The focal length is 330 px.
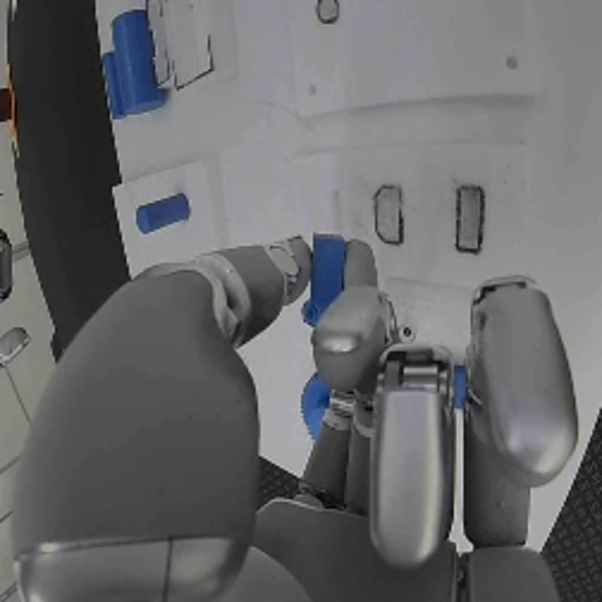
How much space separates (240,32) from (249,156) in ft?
0.205

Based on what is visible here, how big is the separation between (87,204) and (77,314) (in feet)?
1.017

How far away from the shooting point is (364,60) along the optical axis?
132 millimetres

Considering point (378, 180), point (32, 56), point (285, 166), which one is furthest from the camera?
point (32, 56)

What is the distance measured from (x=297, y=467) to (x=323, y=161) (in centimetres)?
19.6

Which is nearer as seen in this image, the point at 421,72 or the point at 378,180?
the point at 421,72

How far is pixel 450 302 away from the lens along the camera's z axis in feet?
0.478

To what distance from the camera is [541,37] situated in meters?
0.092

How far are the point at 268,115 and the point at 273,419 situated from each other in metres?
0.182

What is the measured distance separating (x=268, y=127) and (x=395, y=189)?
0.269ft

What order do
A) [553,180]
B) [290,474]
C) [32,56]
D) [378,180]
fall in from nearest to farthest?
[553,180]
[378,180]
[290,474]
[32,56]

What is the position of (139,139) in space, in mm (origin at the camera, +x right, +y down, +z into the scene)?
(-143, -117, 256)

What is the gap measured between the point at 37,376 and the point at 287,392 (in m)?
1.809

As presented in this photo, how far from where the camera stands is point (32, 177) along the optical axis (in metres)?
0.615

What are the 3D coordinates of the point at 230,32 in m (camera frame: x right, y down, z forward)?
(-0.041, -0.130, 0.169)

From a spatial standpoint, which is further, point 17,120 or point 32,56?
point 17,120

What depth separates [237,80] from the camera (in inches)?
7.13

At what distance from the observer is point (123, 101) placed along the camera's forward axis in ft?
0.681

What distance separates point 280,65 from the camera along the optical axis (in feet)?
0.532

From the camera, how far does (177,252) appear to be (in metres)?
0.248

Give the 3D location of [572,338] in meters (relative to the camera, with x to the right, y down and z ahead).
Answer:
(0.122, 0.012, 0.117)

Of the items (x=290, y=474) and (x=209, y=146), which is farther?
(x=290, y=474)

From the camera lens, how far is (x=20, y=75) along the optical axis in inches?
19.97
